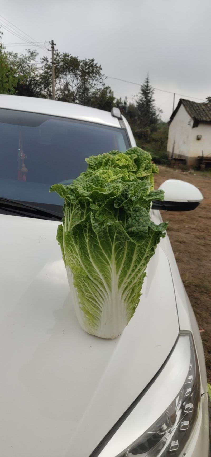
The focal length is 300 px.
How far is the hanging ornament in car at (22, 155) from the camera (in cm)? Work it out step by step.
Opposite edges: (20, 133), (20, 180)
Real span ≈ 36.5 cm
Span in the image = 180 - 133 = 47 px
Depth = focal length * real span / span in the image = 300 * 36.5 / 47 = 233.0 cm
